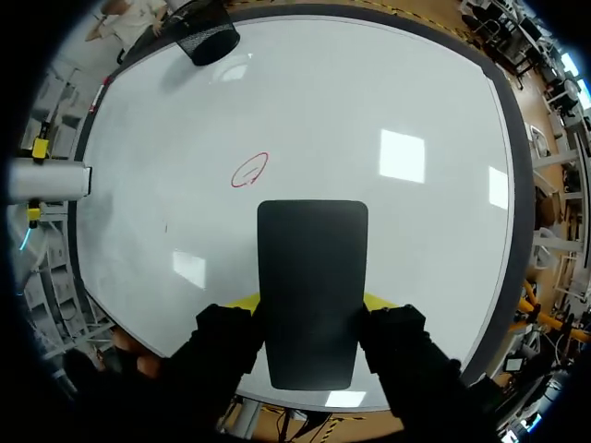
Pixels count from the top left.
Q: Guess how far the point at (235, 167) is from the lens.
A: 18.1 centimeters
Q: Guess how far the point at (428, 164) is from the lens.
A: 16.5 centimeters
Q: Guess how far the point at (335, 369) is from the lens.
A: 8.2 centimeters
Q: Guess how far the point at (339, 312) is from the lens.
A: 8.2 centimeters
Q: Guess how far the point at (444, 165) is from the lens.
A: 16.3 centimeters
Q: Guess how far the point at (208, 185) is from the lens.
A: 18.5 centimeters
